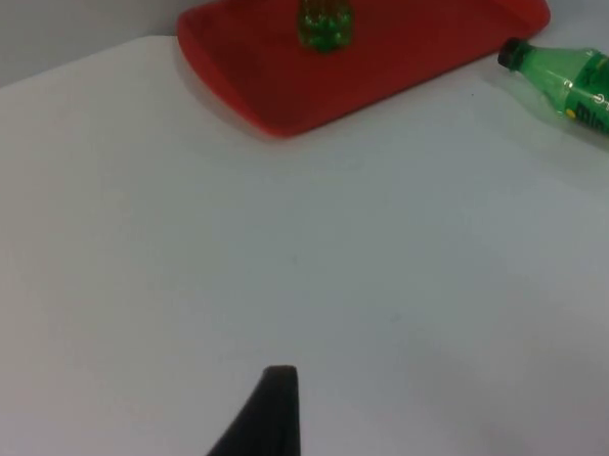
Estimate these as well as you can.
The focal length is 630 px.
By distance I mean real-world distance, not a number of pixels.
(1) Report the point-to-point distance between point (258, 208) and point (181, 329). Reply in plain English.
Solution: ~13.2 cm
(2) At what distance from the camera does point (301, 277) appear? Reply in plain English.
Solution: The depth is 49.8 cm.
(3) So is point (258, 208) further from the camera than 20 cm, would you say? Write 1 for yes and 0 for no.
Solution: 1
